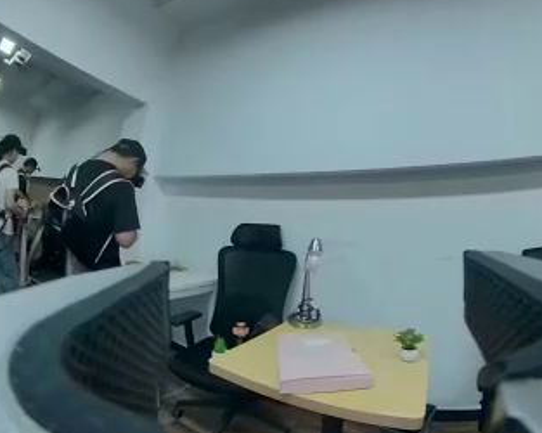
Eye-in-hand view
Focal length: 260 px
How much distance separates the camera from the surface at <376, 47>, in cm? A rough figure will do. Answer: 132 cm
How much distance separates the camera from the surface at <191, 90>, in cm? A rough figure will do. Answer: 217 cm
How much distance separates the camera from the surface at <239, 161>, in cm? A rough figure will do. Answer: 182 cm
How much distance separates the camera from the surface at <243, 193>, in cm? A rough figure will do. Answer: 197 cm
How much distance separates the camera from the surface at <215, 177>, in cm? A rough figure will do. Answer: 199 cm
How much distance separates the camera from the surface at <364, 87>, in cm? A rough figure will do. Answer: 137 cm
